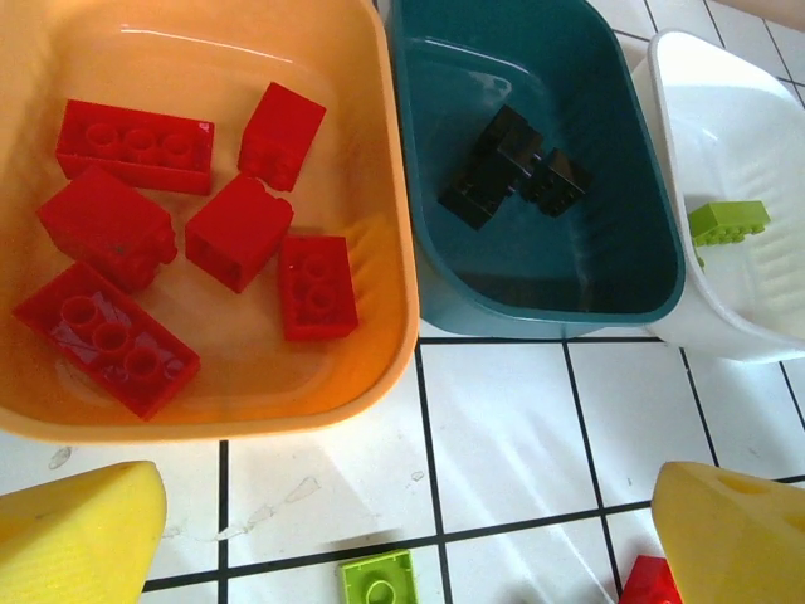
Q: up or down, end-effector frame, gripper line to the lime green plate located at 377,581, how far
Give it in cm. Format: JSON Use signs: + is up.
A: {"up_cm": -12.8}
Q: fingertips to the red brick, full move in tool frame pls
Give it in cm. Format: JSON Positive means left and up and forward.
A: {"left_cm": -12.8, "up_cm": -17.0, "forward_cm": 9.7}
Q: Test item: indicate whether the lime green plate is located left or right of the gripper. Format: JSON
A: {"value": "left"}
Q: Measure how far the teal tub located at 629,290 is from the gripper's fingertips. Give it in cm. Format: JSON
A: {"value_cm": 24.8}
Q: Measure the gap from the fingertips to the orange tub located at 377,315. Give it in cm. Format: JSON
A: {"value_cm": 13.7}
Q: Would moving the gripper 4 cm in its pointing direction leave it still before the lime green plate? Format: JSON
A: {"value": true}
